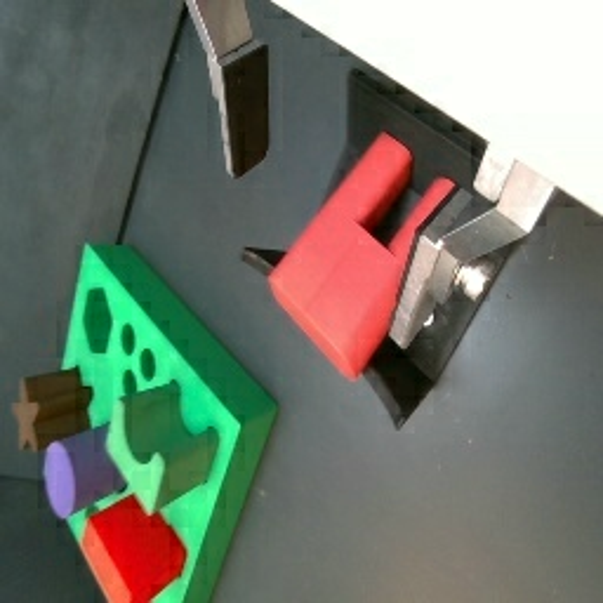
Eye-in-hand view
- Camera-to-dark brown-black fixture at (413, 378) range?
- About 8.7 inches from the camera.
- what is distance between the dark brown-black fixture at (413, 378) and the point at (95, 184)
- I get 13.7 inches.
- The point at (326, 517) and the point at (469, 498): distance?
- roughly 4.3 inches
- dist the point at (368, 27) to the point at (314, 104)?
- Close to 8.7 inches.
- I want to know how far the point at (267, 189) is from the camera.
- Roughly 12.1 inches from the viewpoint.
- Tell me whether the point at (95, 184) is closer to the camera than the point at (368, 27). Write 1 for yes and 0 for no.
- 0
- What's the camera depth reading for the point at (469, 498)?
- I'd estimate 9.2 inches.
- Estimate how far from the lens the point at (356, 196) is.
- Around 8.4 inches.
